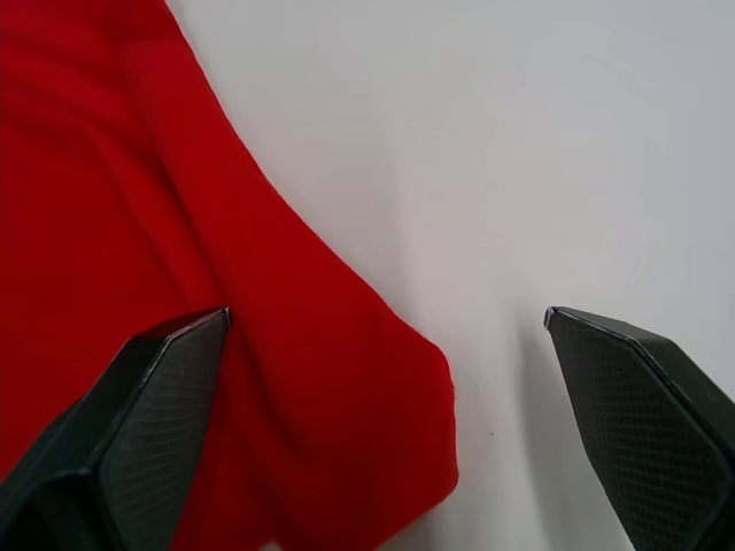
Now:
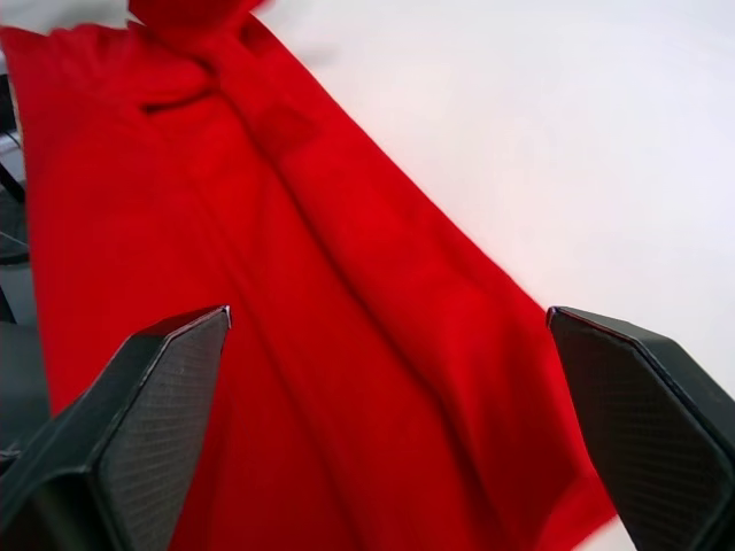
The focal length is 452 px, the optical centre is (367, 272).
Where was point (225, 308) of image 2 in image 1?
on the gripper
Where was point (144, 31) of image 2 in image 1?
out of view
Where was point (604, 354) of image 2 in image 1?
on the gripper
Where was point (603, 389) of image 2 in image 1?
on the gripper
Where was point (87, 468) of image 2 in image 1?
on the gripper
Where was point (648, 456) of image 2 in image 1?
on the gripper
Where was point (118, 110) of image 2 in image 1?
out of view
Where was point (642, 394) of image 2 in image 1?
on the gripper
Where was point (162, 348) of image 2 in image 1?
on the gripper
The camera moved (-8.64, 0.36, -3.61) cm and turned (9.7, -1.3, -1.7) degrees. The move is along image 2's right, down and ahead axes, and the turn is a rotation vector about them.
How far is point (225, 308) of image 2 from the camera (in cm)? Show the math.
Match in image 1: it moves with the camera, so can't triangulate
Depth: about 10.3 cm
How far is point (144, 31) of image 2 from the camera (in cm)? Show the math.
Match in image 1: out of view, so can't triangulate
Depth: about 27.8 cm
